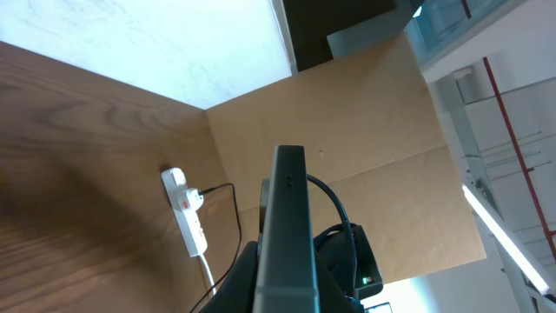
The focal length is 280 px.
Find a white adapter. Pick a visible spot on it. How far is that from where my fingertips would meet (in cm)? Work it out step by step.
Where the fingertips would meet: pixel (277, 256), depth ≈ 9.5 cm
White adapter: pixel (186, 199), depth ≈ 61.1 cm
Ahead = object depth - fingertip depth = 61.1 - 9.5 = 51.6 cm
Right of the fingertips ≈ -20.3 cm
Down from the fingertips ≈ 5.9 cm
Total distance = √(ahead² + right² + down²) = √(51.6² + (-20.3)² + 5.9²) = 55.8 cm
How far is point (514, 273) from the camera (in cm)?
312.8
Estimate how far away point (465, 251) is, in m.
0.944
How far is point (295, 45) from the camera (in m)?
0.894
